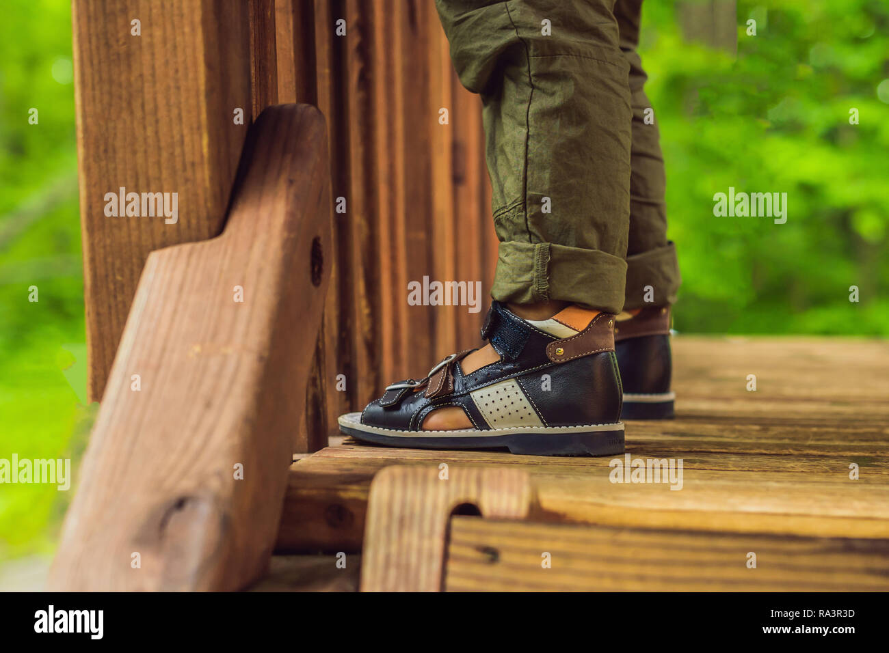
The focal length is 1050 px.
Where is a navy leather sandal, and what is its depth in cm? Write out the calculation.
Location: (512, 392)
Edge pixels: (341, 426), (619, 373)
Size in pixels = √((619 - 341)² + (426 - 373)²) = 283 px
Physical size ≈ 16.7 cm
Distance = focal length × physical size / size in pixels = 1050 × 16.7 / 283 = 62.0 cm
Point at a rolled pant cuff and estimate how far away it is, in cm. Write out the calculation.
Location: (559, 274)
Edge pixels: (498, 269), (622, 281)
Size in pixels = √((622 - 498)² + (281 - 269)²) = 125 px
Physical size ≈ 7.0 cm
Distance = focal length × physical size / size in pixels = 1050 × 7.0 / 125 = 58.8 cm
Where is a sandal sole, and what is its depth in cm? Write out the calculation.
Location: (498, 439)
Edge pixels: (340, 428), (623, 444)
Size in pixels = √((623 - 340)² + (444 - 428)²) = 283 px
Physical size ≈ 16.8 cm
Distance = focal length × physical size / size in pixels = 1050 × 16.8 / 283 = 62.3 cm
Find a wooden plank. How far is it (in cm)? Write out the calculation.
Location: (210, 386)
Edge pixels: (136, 588), (310, 108)
Size in pixels = √((310 - 136)² + (588 - 108)²) = 511 px
Physical size ≈ 22.6 cm
Distance = focal length × physical size / size in pixels = 1050 × 22.6 / 511 = 46.4 cm
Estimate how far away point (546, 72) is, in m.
0.573
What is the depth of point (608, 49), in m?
0.584
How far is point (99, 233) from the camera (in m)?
0.509
